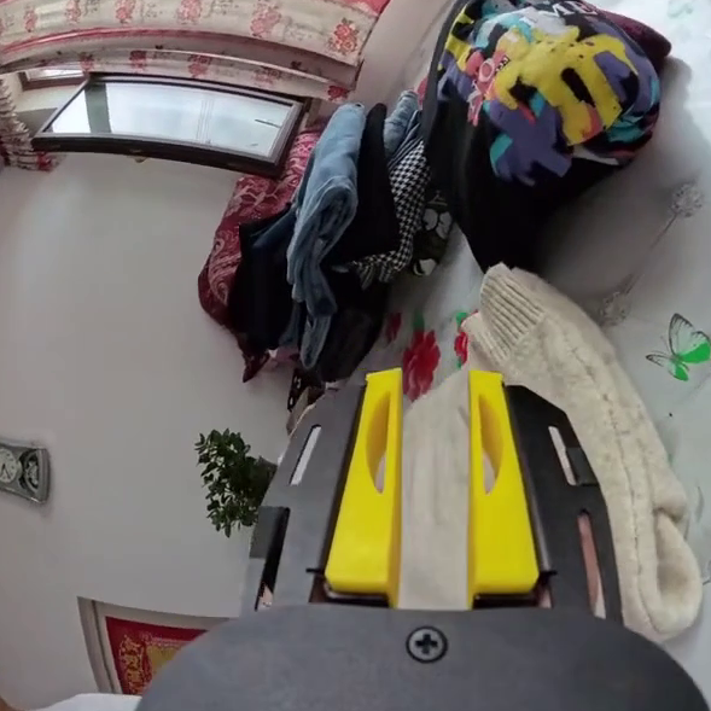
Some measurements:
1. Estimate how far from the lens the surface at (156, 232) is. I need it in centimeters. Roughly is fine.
180 centimeters
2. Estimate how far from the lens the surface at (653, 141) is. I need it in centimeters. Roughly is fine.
22 centimeters
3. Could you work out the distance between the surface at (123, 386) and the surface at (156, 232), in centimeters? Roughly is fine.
89 centimeters
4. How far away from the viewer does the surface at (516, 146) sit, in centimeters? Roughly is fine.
23 centimeters
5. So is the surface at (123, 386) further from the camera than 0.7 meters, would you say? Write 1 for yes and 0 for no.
1
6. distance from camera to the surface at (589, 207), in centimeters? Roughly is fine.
31 centimeters
